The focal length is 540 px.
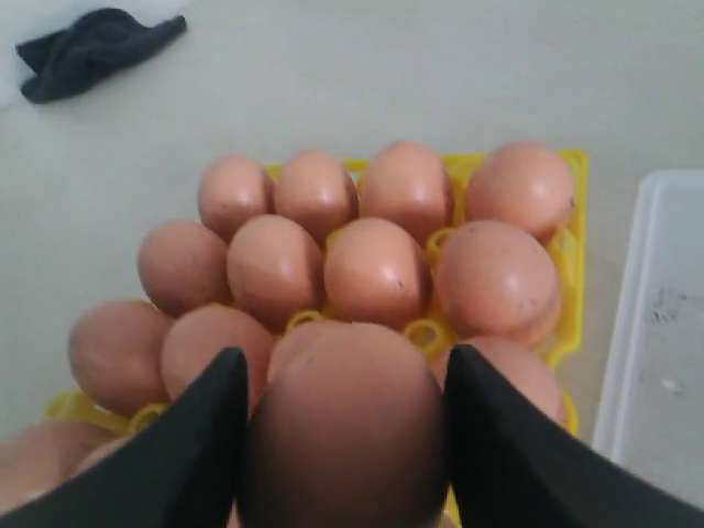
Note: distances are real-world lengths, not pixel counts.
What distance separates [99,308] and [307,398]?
157mm

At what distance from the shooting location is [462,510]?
10.8cm

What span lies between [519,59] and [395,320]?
0.925ft

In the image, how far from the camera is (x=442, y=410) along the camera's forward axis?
0.347ft

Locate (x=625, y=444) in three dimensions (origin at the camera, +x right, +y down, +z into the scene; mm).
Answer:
(98, 72, 194)

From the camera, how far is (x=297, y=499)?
0.095 meters

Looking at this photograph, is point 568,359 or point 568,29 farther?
point 568,29

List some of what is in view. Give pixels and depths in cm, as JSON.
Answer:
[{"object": "egg", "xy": [347, 440], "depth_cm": 9.7}, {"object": "dark cloth", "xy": [94, 44], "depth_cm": 63.8}]

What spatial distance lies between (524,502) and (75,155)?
0.548 meters

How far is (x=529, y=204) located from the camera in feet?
0.691

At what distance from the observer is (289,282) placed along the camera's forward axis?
8.75 inches

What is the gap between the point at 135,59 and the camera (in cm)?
65.4

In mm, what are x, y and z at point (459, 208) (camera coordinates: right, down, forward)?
(50, -15, 248)

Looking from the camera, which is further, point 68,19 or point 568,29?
point 68,19

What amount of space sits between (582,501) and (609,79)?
13.79 inches

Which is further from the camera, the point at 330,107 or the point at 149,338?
the point at 330,107

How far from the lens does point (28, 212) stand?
466 millimetres

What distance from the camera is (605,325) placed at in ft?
0.757
